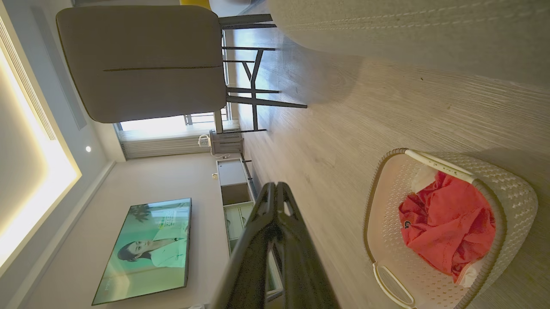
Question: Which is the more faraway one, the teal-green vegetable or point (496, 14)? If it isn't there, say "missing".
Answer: missing

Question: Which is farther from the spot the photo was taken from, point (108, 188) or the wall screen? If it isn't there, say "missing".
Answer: point (108, 188)

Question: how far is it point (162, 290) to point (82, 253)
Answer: 1.16 metres

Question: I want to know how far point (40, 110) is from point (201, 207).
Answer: 2.13 metres

